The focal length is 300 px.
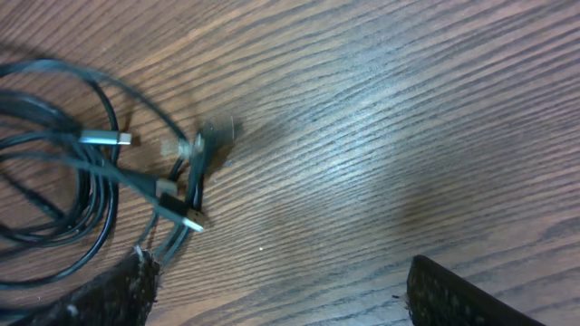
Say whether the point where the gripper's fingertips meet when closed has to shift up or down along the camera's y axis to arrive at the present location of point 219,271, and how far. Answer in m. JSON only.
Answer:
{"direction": "down", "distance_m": 0.033}

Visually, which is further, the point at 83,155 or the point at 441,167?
the point at 83,155

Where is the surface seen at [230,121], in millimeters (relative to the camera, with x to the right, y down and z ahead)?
(-34, -24, 178)

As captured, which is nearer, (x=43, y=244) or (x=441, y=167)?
(x=441, y=167)

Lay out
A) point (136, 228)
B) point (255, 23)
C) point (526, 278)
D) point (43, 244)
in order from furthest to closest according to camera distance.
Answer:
point (43, 244)
point (136, 228)
point (255, 23)
point (526, 278)

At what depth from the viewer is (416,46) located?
147 millimetres

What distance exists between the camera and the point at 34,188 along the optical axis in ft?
0.756

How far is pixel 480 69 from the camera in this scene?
0.453ft

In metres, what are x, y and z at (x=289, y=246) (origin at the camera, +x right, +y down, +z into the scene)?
(0.001, 0.048, 0.167)

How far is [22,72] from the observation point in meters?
0.235

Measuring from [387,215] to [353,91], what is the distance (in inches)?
2.64

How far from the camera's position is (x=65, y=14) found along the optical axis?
220 mm

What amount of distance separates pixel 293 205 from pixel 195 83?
0.098 meters

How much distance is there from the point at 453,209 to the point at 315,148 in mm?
75

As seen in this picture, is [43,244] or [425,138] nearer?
[425,138]

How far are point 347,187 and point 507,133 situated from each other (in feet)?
0.257

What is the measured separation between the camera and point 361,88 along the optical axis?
15.5cm

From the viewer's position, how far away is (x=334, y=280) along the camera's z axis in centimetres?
15.9

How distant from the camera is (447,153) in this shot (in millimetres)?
142

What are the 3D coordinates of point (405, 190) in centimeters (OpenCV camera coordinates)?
(6.0, 1.5, 14.8)

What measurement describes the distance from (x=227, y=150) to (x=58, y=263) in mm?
168

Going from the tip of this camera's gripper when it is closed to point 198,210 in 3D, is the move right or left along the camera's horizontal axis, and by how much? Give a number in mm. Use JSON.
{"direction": "left", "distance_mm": 56}

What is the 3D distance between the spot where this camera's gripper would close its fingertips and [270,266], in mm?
81

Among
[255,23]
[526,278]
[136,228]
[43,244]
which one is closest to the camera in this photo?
[526,278]

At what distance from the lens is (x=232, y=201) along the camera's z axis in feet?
0.583

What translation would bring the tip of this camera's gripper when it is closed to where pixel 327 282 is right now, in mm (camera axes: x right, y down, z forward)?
(22, 32, 65)

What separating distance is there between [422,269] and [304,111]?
4.03 inches
